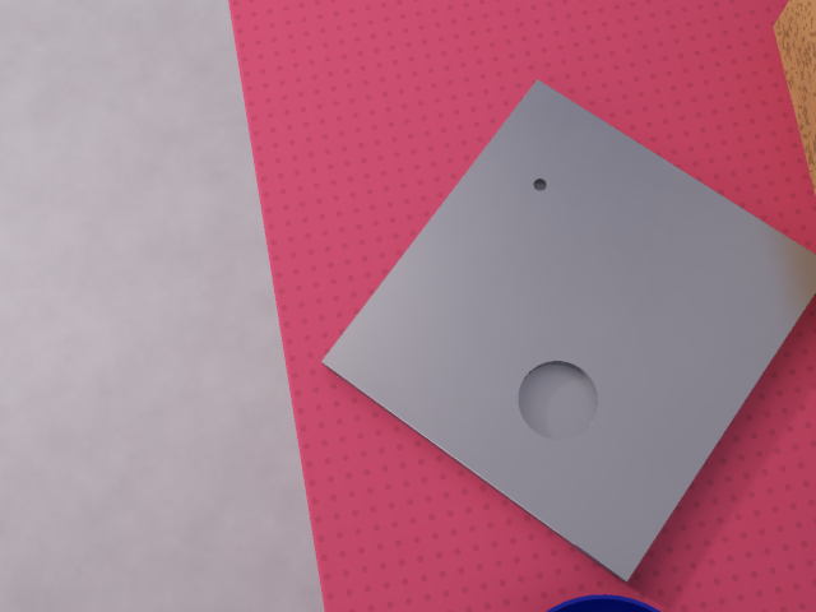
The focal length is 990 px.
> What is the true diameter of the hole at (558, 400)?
~0.04 metres
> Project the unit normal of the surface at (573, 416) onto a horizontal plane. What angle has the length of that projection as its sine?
~0°
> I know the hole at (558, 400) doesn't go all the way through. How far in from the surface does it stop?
~0.01 metres
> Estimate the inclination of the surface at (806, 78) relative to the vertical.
~0°
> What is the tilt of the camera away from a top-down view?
~15°
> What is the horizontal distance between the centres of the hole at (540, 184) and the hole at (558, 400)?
~0.13 metres
